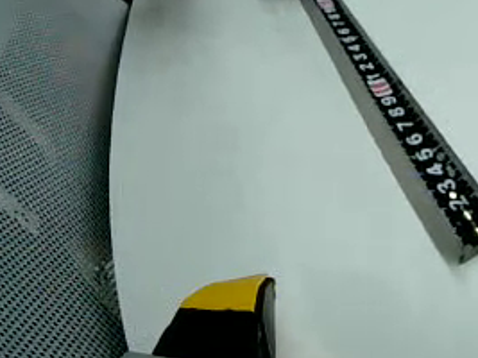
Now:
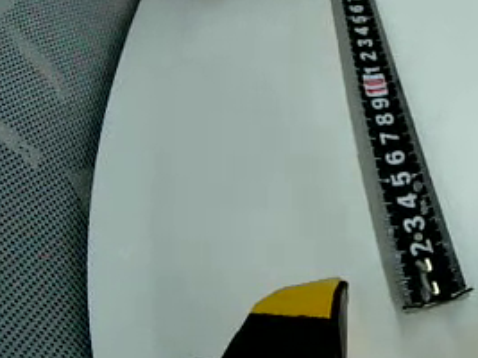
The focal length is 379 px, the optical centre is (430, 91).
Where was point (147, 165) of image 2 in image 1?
[168, 202]
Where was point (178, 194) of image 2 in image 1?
[208, 221]
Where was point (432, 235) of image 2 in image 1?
[463, 194]
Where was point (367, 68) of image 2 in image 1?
[369, 76]
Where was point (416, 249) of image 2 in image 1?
[453, 208]
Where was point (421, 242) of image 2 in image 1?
[456, 202]
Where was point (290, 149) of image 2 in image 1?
[313, 158]
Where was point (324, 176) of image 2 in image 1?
[351, 173]
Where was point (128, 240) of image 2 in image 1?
[162, 279]
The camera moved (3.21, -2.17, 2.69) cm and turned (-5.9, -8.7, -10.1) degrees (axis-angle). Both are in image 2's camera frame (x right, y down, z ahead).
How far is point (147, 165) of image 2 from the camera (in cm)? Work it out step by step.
Match in image 1: (168, 202)
Lens distortion: too large to triangulate
Depth by eye ≈ 16.4 cm
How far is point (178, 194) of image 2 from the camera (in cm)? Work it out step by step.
Match in image 1: (208, 221)
Lens distortion: too large to triangulate
Depth by eye ≈ 15.6 cm
